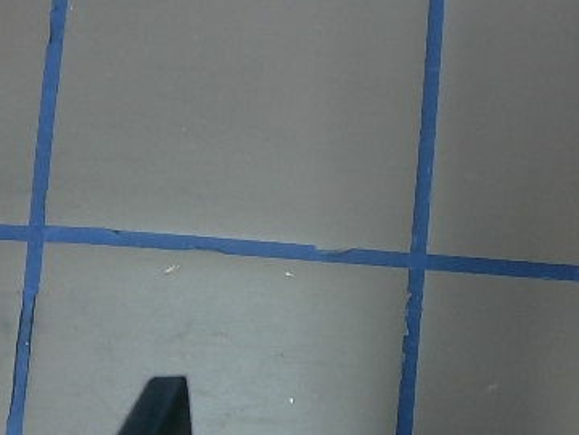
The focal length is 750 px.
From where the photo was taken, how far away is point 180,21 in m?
0.48

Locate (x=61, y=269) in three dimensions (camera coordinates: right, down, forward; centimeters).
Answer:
(-14.1, 3.3, 48.4)

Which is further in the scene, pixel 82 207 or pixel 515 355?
pixel 82 207

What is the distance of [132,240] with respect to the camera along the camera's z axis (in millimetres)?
480

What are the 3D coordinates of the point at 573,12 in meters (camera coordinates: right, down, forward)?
(0.178, -0.129, 0.457)

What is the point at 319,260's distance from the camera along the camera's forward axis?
46.6 cm

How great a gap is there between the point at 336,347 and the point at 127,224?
0.15 meters

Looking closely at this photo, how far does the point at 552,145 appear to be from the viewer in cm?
45.4

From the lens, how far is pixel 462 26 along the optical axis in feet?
1.52

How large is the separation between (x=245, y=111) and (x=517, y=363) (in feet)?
0.75

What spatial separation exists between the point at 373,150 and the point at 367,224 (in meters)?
0.05

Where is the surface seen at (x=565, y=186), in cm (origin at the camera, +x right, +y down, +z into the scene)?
(17.0, -1.9, 45.1)

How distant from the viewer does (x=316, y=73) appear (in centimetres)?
47.3

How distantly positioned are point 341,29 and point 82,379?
10.64 inches

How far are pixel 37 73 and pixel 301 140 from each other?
0.569 ft

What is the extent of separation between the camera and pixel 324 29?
1.555 ft

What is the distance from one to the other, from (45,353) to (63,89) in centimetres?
16.6

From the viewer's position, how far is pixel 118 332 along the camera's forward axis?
0.48 meters

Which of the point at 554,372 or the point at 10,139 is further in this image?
the point at 10,139

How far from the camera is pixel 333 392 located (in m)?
0.46
